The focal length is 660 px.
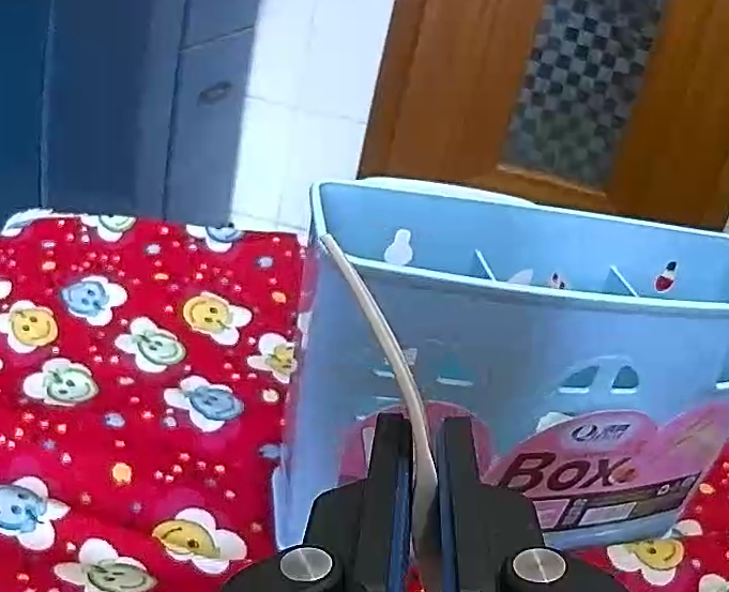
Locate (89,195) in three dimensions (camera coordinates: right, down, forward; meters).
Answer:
(-0.395, -0.138, 0.881)

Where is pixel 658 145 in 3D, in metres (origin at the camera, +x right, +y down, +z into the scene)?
(0.646, -0.331, 1.331)

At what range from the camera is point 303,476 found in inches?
9.00

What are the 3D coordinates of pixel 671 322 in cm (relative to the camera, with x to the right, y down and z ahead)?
(9.9, 1.0, 19.8)

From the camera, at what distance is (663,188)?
1374mm

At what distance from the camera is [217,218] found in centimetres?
153.0

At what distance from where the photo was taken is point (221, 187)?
148.5cm

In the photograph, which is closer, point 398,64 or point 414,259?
point 414,259

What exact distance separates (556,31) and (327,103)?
52.8 centimetres

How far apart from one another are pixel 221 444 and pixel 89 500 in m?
0.069

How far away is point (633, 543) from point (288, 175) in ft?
4.515

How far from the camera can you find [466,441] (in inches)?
4.12

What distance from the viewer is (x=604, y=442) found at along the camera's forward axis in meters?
0.216

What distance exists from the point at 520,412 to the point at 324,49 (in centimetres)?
131.5

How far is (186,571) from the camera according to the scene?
0.236 meters

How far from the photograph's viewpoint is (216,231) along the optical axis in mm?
436

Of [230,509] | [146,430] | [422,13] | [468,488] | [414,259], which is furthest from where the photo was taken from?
[422,13]

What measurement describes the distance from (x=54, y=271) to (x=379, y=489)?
35.0 cm

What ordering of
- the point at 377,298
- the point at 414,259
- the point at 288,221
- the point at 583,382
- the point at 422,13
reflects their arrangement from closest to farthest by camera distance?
the point at 377,298 → the point at 583,382 → the point at 414,259 → the point at 422,13 → the point at 288,221

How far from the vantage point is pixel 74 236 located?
410 mm

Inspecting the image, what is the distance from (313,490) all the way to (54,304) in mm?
214

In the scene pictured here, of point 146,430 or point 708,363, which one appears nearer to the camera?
point 708,363

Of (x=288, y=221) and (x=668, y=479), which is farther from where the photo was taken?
(x=288, y=221)
